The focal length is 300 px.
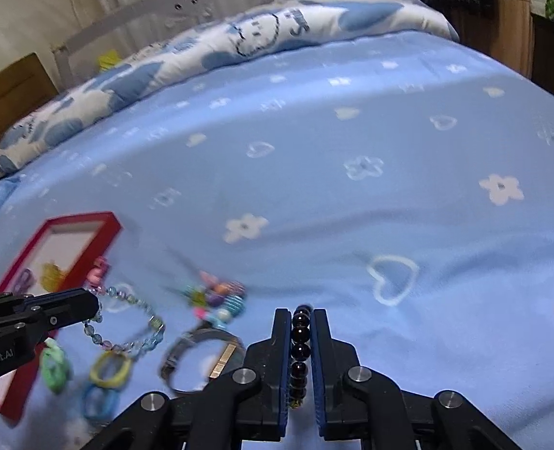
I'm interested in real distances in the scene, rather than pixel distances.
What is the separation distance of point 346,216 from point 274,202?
0.254ft

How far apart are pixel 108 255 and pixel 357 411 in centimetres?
34.0

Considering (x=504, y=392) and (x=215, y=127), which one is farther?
(x=215, y=127)

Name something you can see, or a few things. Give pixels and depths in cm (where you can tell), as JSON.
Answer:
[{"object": "black bead bracelet", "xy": [300, 344]}, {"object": "yellow hair tie", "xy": [109, 369]}, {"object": "green clip", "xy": [54, 366], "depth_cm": 19.2}, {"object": "blue hair tie", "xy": [97, 402]}]

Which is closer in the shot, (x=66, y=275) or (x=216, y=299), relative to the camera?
(x=216, y=299)

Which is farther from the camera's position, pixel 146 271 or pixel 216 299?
pixel 146 271

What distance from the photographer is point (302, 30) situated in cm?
79.7

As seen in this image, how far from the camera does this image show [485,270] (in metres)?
0.169

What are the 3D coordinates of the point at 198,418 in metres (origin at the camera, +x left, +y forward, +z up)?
(0.018, 0.054, -0.043)

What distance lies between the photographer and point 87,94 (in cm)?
91.9

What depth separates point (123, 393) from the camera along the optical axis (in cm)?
17.6

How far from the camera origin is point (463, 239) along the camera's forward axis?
0.195 metres

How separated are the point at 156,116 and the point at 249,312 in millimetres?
636

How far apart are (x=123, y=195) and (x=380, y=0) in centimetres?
106.5

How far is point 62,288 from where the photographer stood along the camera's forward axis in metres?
0.260

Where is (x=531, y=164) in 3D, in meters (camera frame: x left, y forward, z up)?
(-0.264, 0.223, 0.069)

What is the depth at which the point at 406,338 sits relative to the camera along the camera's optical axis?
0.515ft

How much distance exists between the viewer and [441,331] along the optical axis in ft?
0.499
